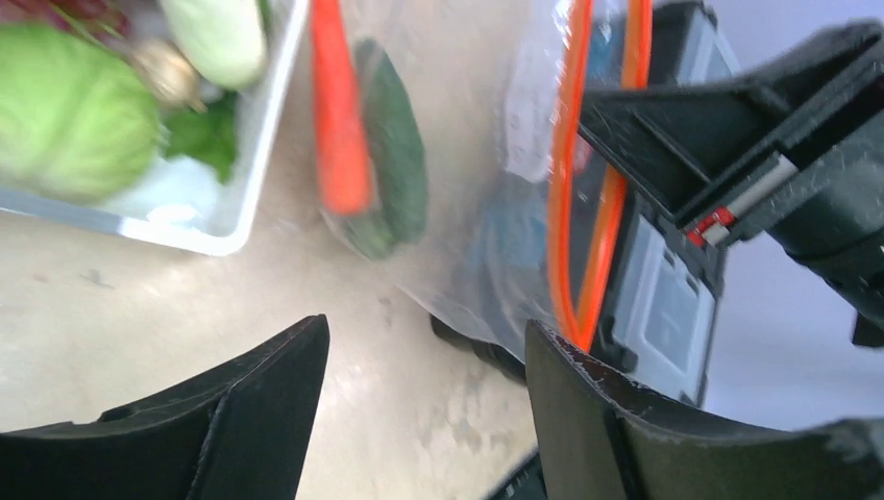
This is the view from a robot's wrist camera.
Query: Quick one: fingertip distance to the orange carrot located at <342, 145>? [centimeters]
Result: Looks like 24.0 centimeters.
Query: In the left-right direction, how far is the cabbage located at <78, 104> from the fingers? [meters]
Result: 0.193 meters left.
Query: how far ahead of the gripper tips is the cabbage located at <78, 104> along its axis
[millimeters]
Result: 140 millimeters in the pointing direction.
